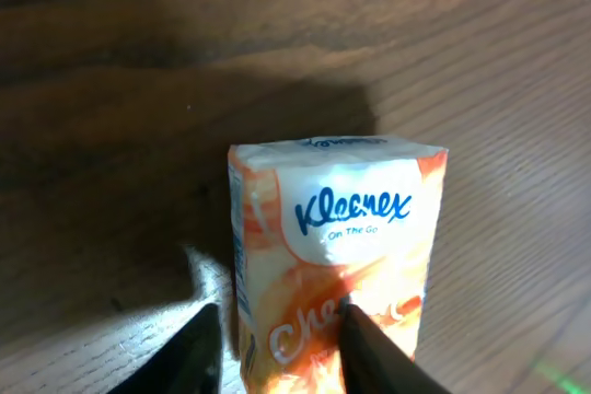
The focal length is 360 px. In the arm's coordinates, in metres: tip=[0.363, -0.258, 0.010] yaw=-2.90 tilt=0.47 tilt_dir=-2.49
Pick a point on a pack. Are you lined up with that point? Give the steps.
Pack: pixel (336, 263)
Where the gripper would land: (274, 323)
Offset right in the image ~ 0.009 m
Offset up in the image ~ 0.023 m
Image right, in the arm's axes = (cos(yaw), sin(yaw)) = (cos(-2.90), sin(-2.90)) = (-0.971, -0.239)
Image up, in the arm's axes = (-sin(yaw), cos(yaw)) = (0.239, -0.971)
Move = offset right * image right + offset up * image up = 0.009 * (-0.971, -0.239) + 0.023 * (0.239, -0.971) = (-0.003, -0.024) m
New position = tip + move = (0.363, -0.258) + (-0.003, -0.024) = (0.360, -0.282) m
Length of the move = sqrt((-0.003)**2 + (-0.024)**2) = 0.024 m
Lined up (within 0.02 m)? 0.024 >= 0.02, so no
